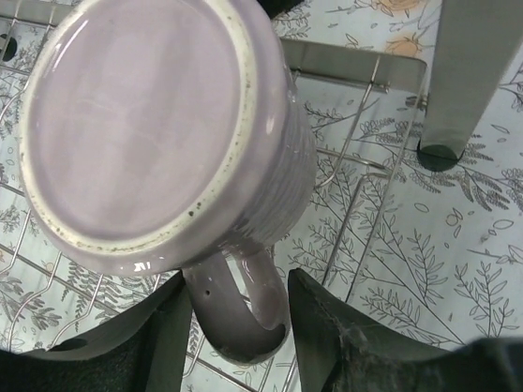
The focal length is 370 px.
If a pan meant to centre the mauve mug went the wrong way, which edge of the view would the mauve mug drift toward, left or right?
left
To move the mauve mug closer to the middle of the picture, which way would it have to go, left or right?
right
